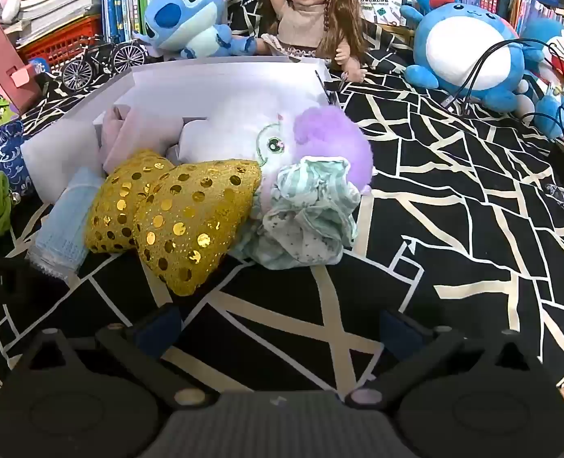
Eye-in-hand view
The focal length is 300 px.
Q: The spot at 142,288 is how far from the camera (metres)?
A: 0.157 metres
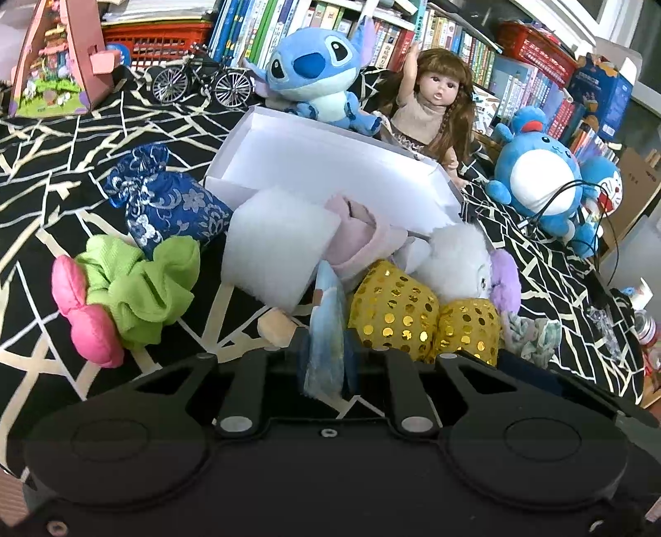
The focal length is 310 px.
Q: The spot at 460,203 is how far from the camera (metres)?
A: 0.379 metres
